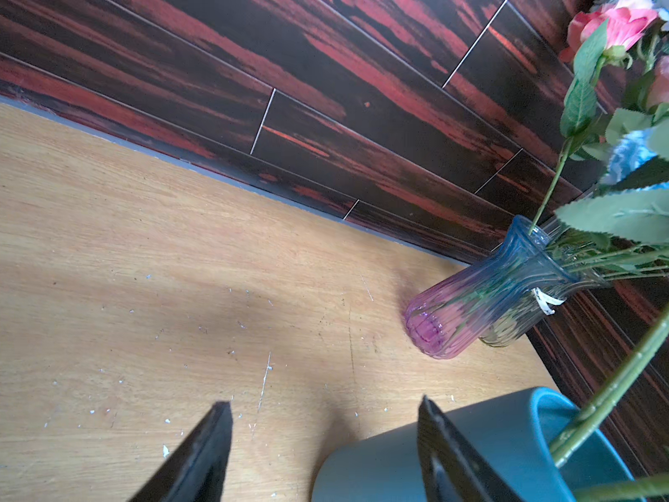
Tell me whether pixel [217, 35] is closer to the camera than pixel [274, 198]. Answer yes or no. yes
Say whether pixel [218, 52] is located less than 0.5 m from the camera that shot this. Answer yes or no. yes
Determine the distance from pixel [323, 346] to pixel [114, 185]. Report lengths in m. 0.322
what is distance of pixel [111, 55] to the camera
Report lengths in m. 0.327
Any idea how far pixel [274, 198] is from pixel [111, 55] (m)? 0.273
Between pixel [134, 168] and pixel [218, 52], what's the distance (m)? 0.180
